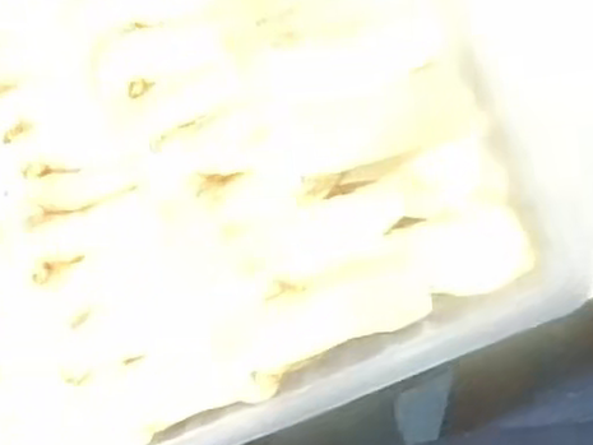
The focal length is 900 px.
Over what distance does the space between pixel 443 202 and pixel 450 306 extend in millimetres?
32

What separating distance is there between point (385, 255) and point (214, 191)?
0.177 feet

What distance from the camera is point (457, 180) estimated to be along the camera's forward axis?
0.269 m

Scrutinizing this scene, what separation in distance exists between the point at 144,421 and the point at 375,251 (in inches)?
3.42

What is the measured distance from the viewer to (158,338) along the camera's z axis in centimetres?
26.7

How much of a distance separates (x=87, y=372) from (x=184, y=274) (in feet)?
0.138

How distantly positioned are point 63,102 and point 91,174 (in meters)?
0.023

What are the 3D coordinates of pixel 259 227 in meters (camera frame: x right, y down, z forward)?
(-0.011, 0.002, 0.263)

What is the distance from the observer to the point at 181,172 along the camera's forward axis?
26.1 cm

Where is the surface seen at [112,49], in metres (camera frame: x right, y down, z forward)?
(-0.051, -0.048, 0.259)

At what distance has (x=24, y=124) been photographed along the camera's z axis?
27.3cm

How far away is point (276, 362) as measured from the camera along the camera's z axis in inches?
10.45

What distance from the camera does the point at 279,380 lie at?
0.268 metres

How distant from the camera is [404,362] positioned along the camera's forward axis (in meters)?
0.274

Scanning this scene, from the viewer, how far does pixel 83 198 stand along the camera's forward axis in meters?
0.269

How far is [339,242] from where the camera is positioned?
267 mm

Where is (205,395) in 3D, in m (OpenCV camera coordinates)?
(-0.027, 0.052, 0.269)

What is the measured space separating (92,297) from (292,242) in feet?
0.201
